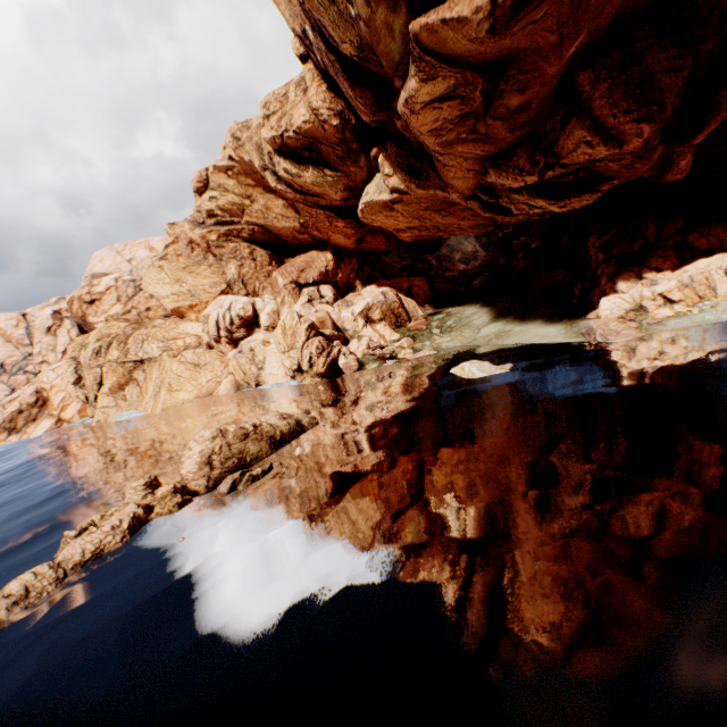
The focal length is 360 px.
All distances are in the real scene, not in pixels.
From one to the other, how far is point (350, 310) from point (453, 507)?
3815 cm

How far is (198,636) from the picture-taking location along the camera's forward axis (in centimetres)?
932

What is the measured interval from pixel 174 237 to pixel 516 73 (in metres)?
56.7

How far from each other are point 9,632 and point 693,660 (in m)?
18.0

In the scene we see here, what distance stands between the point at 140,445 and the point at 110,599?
947 inches

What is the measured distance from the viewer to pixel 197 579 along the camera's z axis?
38.2 feet

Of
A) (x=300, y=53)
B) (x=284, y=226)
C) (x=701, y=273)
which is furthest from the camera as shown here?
(x=284, y=226)

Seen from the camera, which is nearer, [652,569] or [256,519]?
[652,569]

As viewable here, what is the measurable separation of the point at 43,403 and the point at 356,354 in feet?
202

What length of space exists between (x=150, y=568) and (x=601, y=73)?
112 ft

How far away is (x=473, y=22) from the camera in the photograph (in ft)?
53.9

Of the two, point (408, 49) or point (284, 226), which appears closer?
point (408, 49)

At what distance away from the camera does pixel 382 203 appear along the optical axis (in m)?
39.4

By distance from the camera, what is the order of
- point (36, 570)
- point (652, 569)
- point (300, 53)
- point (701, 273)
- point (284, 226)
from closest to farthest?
point (652, 569) → point (36, 570) → point (701, 273) → point (300, 53) → point (284, 226)

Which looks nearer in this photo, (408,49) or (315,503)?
(315,503)

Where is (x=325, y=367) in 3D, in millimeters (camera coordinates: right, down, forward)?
(-4073, 426, 38906)

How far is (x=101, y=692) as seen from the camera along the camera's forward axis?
8.47m

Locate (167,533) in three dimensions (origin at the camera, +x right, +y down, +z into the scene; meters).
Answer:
(-8.19, 7.10, 15.20)

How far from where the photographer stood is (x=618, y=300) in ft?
95.6

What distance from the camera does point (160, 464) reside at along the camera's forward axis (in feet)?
83.6

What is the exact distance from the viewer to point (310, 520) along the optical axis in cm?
1330

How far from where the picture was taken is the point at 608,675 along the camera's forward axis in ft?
20.3

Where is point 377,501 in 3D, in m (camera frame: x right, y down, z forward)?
(0.52, 5.08, 13.38)
